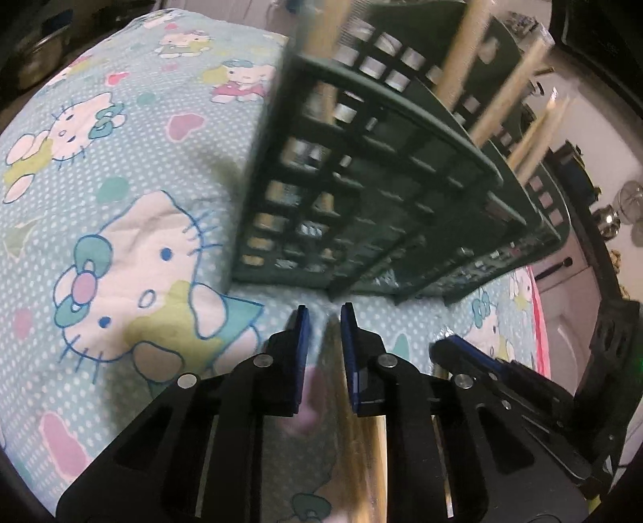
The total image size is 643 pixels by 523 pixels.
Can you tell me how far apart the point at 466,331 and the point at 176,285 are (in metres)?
0.210

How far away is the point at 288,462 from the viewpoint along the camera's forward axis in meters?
0.085

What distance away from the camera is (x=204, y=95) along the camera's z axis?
0.166m

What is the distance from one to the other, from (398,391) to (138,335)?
105mm

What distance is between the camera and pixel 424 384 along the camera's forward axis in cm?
6.7

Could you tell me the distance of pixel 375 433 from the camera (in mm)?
100

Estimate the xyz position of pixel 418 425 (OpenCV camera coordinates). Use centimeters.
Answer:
(2.5, 4.4, 5.0)

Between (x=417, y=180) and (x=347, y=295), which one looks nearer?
(x=417, y=180)

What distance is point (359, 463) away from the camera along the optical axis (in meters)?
0.092

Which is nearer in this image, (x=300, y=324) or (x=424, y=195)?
(x=424, y=195)

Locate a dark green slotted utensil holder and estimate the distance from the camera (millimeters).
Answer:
[373,193], 65 millimeters

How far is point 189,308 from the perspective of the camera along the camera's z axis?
0.100 metres

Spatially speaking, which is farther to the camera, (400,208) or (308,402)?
(308,402)

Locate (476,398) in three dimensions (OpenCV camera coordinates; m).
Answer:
(0.047, 0.043, 0.055)

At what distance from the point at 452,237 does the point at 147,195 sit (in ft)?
0.521

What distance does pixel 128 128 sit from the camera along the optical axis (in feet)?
0.394

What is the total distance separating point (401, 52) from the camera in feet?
0.257

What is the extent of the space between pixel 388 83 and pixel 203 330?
0.143m
